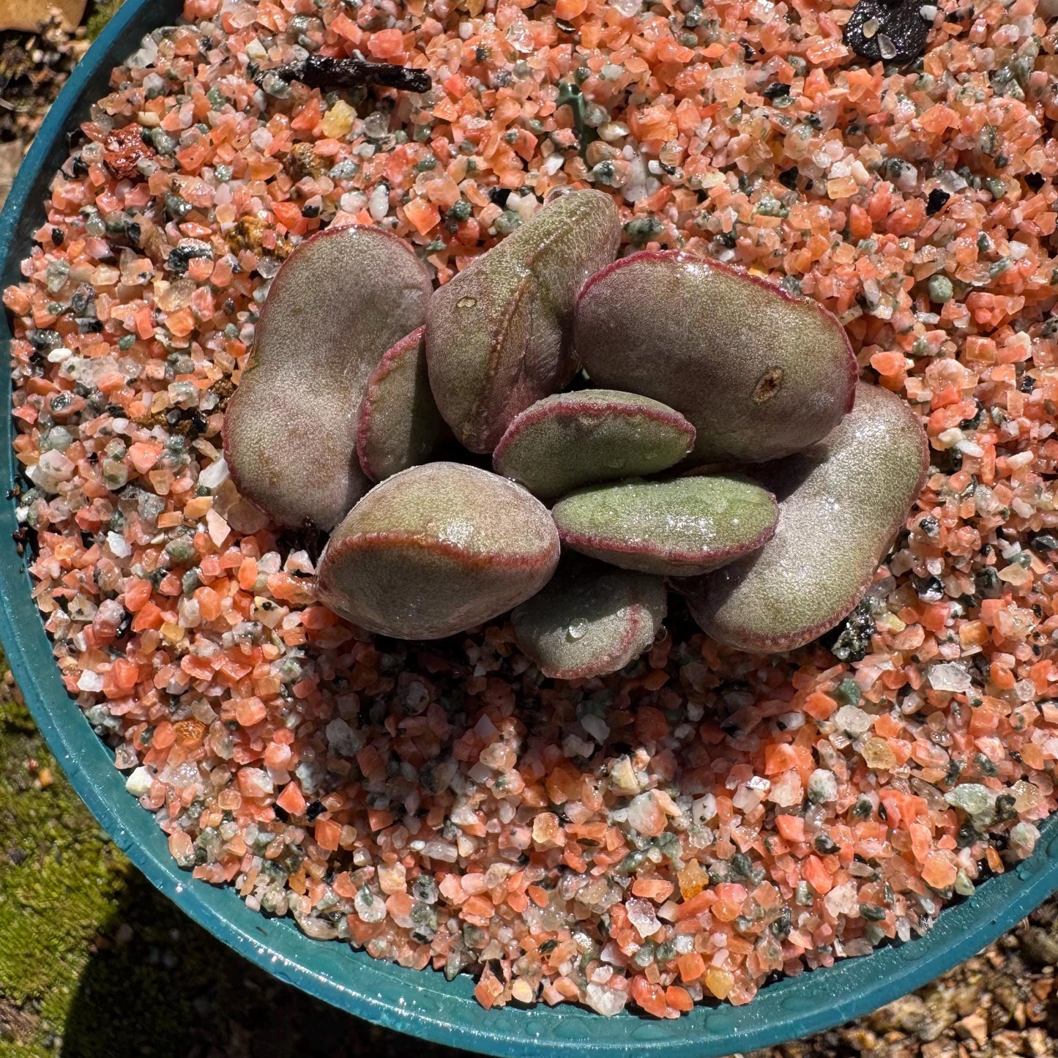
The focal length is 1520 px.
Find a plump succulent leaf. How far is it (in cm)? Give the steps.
Location: (320, 371)
Edges: (269, 515), (370, 228)
Apparent span = √((370 − 269)² + (515 − 228)²) = 304 px
Physical span ≈ 3.1 cm
Depth = focal length × physical span ÷ apparent span = 1520 × 3.1 ÷ 304 = 15.5 cm
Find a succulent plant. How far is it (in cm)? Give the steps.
Location: (568, 444)
Edges: (235, 397), (912, 497)
Apparent span = √((912 − 235)² + (497 − 397)²) = 684 px
Physical span ≈ 6.4 cm
Depth = focal length × physical span ÷ apparent span = 1520 × 6.4 ÷ 684 = 14.2 cm
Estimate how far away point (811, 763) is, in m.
0.162
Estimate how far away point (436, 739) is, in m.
0.164
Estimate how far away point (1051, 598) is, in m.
0.163
